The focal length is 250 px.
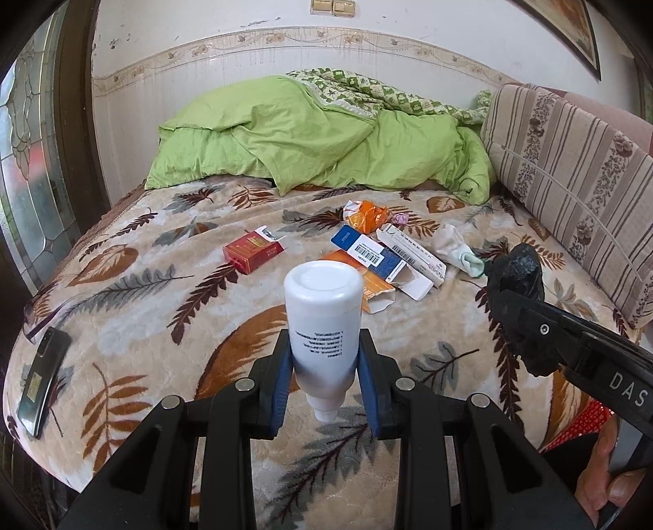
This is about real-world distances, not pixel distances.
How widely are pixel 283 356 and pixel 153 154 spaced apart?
115.8 centimetres

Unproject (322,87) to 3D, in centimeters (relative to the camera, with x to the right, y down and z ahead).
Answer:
(-1.1, -57.3, 62.5)

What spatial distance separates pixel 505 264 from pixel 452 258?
0.250 m

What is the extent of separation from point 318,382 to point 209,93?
87.6 cm

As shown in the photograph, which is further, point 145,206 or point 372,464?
point 145,206

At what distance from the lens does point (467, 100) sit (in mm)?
818

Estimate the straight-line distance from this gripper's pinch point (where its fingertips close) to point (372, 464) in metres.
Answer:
0.122

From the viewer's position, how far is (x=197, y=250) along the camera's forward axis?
14.17 inches

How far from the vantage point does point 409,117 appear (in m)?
0.678

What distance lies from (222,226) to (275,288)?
0.184 metres

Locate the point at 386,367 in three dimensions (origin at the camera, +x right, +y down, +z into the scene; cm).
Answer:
(2.4, 3.8, 9.1)

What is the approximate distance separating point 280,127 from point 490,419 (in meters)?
0.669

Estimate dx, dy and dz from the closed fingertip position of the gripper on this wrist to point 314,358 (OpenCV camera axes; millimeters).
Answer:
(-4, -1, -37)

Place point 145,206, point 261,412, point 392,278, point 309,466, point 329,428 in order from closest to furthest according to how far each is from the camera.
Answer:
point 261,412 → point 309,466 → point 329,428 → point 392,278 → point 145,206

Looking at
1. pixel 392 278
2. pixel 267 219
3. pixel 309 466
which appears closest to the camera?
pixel 309 466

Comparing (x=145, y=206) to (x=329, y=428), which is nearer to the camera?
(x=329, y=428)

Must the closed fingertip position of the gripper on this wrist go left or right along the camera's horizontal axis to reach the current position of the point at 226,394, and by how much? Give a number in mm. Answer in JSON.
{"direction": "left", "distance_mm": 33}

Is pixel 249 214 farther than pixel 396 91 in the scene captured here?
No

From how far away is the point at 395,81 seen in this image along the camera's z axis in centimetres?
77.0

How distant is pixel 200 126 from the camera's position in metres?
0.552

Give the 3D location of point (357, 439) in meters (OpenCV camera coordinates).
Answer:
(0.025, 0.133, 0.166)

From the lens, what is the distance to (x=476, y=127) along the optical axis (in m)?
0.677

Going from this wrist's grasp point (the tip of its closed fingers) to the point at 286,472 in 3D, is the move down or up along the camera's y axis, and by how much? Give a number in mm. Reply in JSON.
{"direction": "down", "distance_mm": 118}

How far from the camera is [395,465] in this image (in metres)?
0.149

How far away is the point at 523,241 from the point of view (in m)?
0.465

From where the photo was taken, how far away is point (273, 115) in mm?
552

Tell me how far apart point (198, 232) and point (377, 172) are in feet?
1.595
